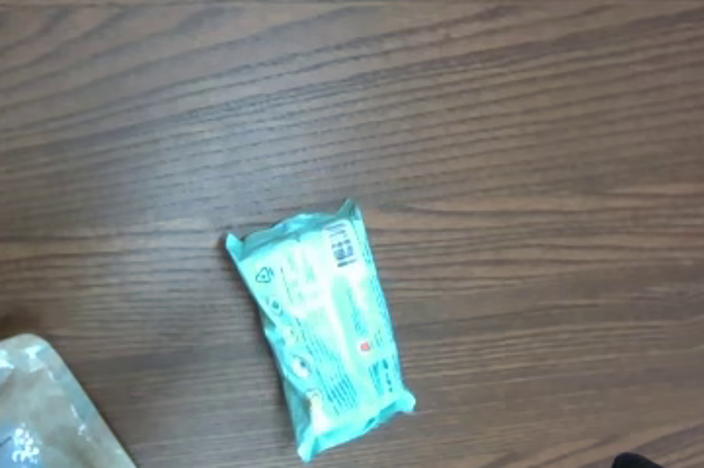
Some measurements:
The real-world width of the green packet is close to 2.7 in.
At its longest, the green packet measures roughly 4.9 in.
